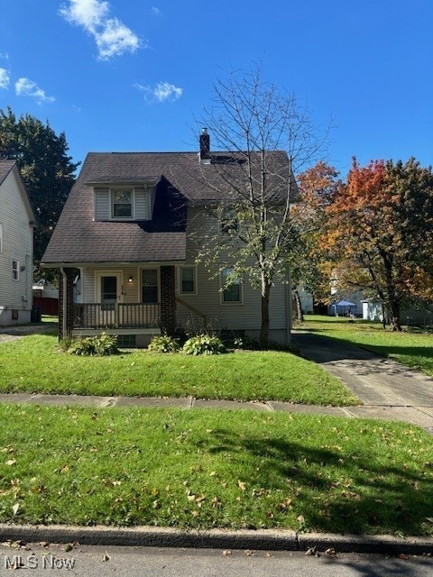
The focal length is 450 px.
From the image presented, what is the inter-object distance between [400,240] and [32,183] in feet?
97.7

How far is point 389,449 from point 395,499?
118cm

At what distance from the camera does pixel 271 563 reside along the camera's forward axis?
356cm

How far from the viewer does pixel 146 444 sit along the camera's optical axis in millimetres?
5297

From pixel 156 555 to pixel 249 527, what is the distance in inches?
31.9

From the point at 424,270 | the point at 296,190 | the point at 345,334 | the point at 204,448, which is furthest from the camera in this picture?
the point at 424,270

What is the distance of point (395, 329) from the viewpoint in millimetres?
27656

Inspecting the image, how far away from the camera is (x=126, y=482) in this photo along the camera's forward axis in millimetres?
4406

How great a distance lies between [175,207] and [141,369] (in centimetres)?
892

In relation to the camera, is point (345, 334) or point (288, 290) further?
point (345, 334)

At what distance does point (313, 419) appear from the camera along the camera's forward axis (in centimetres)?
660

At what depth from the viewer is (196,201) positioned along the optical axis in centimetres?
1723

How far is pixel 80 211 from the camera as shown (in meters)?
17.2

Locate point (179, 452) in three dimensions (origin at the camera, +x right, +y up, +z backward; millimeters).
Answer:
(-428, -1870, -5113)

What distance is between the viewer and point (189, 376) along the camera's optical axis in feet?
30.2

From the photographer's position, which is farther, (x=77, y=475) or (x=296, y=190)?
(x=296, y=190)

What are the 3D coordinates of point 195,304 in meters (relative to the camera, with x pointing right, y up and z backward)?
(-0.83, -0.62, -17.45)

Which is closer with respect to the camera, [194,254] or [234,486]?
[234,486]

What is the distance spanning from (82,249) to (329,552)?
13213mm

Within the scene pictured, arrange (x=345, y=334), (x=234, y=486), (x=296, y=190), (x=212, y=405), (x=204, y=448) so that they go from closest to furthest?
(x=234, y=486)
(x=204, y=448)
(x=212, y=405)
(x=296, y=190)
(x=345, y=334)

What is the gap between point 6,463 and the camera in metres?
4.73

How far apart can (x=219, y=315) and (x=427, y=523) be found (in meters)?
13.6

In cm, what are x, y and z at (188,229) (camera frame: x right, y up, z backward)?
(-107, 230, -1745)
